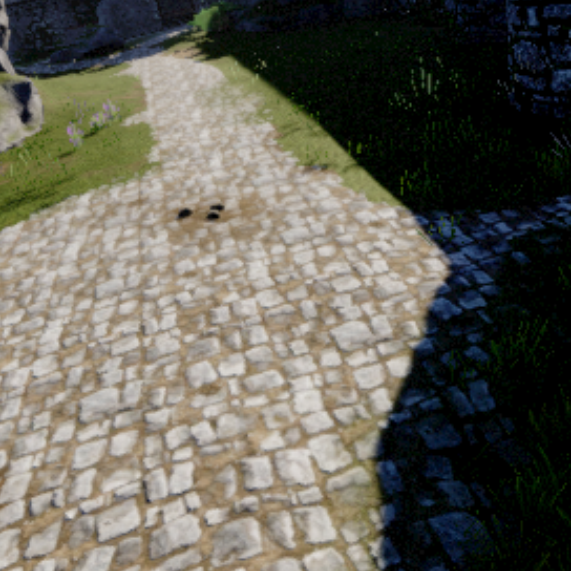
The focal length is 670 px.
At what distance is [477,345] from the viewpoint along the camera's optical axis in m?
6.90

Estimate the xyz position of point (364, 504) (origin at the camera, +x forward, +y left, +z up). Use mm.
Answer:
(5524, -622, -1682)

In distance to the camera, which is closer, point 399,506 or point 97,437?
point 399,506

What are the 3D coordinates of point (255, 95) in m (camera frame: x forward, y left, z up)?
(19.60, 0.91, 5.75)

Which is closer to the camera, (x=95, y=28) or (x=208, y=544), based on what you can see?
(x=208, y=544)

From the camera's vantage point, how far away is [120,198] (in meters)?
13.3

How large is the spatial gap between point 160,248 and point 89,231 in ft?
6.96

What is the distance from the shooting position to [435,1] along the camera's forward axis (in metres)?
25.9

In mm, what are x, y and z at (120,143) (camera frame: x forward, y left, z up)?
(17490, 4348, 3804)

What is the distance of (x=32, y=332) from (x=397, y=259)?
4902mm

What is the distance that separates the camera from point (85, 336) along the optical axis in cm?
863

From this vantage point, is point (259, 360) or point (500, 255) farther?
point (500, 255)

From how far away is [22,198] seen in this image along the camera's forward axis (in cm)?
1489

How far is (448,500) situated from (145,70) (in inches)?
1091

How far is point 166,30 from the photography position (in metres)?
46.3

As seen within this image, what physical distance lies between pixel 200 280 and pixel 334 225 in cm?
217

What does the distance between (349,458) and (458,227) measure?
458 centimetres

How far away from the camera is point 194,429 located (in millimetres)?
6564

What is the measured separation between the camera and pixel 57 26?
51727 millimetres

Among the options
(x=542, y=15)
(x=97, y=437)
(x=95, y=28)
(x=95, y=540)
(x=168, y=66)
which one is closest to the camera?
(x=95, y=540)

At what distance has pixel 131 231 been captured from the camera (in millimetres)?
11493

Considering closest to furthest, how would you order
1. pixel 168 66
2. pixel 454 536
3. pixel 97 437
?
pixel 454 536, pixel 97 437, pixel 168 66

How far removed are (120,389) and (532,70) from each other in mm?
9978
